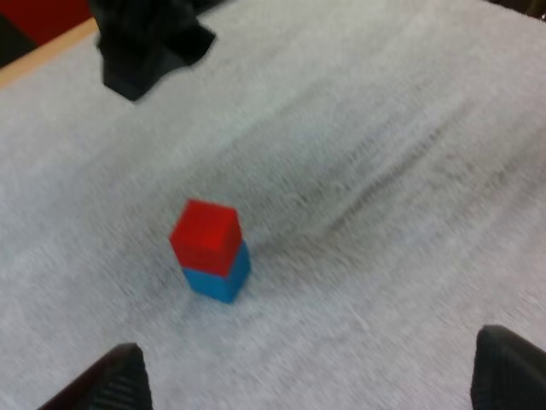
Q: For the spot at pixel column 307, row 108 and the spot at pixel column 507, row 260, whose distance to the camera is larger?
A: The spot at pixel column 307, row 108
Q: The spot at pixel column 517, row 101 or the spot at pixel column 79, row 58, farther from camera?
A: The spot at pixel column 79, row 58
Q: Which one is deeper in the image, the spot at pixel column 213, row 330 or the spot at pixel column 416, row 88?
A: The spot at pixel column 416, row 88
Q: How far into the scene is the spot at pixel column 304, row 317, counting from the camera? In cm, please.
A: 42.0 cm
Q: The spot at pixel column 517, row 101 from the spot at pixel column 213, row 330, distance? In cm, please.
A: 39.4 cm
